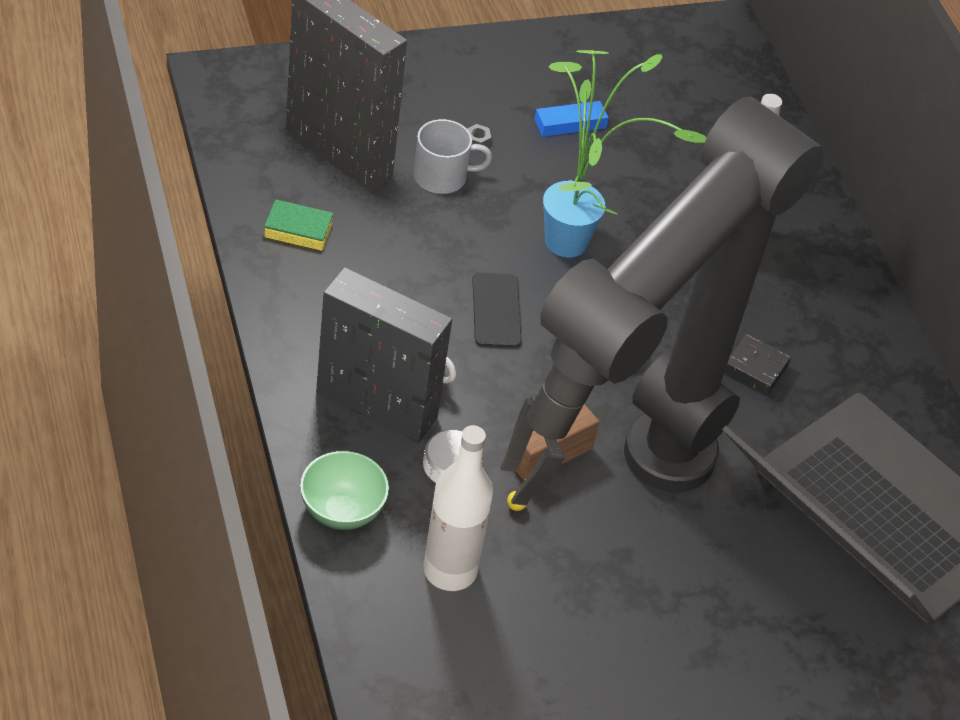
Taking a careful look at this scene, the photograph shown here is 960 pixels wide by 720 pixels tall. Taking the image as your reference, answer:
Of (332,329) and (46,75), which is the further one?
(46,75)

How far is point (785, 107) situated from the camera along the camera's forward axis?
136.91 inches

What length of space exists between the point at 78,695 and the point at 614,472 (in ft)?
3.976

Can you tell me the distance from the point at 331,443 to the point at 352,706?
43.5 cm

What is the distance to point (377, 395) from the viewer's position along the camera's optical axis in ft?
9.458

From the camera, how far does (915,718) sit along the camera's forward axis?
2.702 m

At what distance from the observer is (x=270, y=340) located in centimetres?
300.8

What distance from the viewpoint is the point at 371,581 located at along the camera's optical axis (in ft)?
9.018

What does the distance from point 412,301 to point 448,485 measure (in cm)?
31.1

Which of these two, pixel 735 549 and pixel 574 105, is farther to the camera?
pixel 574 105

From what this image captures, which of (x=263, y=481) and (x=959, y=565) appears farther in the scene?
(x=263, y=481)

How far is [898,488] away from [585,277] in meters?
0.809

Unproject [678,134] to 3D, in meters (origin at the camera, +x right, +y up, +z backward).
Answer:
(0.285, 0.324, -2.875)

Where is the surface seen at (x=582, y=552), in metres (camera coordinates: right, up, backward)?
(0.145, -0.271, -2.819)

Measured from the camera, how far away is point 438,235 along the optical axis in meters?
3.187

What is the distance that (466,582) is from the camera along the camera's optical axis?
274.8 centimetres

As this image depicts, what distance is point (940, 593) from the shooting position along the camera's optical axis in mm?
2826
